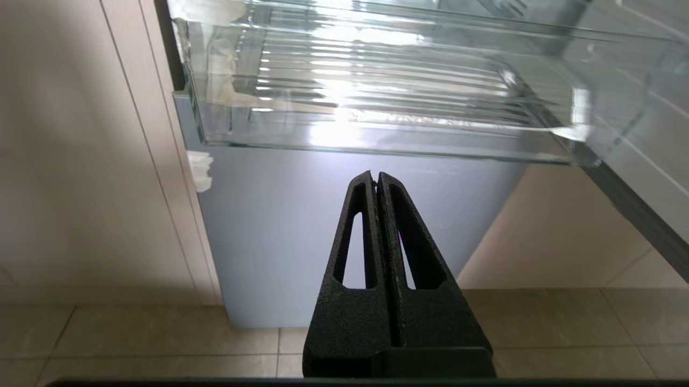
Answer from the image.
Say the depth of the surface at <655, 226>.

Approx. 38.2 cm

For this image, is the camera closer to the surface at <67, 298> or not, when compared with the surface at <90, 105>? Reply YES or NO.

NO

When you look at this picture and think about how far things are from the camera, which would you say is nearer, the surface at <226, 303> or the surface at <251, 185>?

The surface at <251, 185>

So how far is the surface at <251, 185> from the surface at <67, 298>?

Approx. 82.0 cm

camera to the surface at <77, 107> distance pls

Approx. 60.0 cm

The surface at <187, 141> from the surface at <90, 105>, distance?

Approx. 19.9 cm

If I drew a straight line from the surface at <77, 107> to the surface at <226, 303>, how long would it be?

Approx. 59.2 cm

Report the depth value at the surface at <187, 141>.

Approx. 56.5 cm

